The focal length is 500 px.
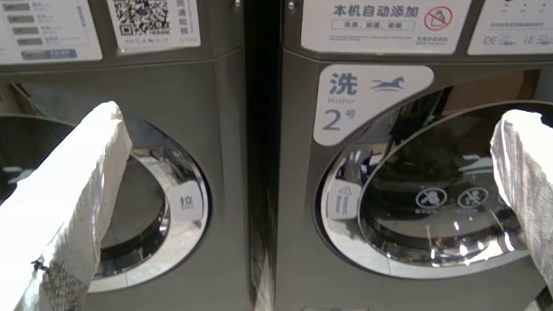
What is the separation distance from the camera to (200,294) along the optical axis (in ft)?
3.517

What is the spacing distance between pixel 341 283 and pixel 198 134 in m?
0.512

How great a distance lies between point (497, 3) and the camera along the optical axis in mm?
574

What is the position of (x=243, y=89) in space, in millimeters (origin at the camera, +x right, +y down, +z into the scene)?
(-45, -92, 700)

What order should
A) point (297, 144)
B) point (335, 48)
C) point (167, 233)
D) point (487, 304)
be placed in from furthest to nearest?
point (487, 304) > point (167, 233) > point (297, 144) > point (335, 48)

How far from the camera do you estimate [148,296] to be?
1047 millimetres

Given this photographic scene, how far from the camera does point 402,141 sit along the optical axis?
0.751 metres

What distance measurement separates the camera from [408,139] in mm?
752

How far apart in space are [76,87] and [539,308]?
1.255m

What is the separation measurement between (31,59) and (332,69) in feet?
1.194

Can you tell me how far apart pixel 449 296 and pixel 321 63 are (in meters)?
0.744

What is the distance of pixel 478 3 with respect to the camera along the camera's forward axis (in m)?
0.573

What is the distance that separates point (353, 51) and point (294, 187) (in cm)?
28.7

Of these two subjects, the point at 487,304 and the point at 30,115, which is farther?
the point at 487,304

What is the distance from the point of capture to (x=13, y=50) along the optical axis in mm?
579

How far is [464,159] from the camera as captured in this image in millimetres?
808

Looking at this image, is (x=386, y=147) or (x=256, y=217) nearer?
(x=386, y=147)

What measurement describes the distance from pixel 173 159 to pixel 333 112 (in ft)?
0.813

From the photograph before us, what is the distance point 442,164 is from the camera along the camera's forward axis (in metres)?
0.814

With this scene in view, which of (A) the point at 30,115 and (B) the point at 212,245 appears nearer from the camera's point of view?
(A) the point at 30,115

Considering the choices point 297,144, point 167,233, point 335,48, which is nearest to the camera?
point 335,48

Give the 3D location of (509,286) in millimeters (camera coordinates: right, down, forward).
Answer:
(522, 293, 1131)

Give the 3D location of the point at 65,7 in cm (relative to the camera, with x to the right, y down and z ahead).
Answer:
(-23.1, -16.2, 54.6)
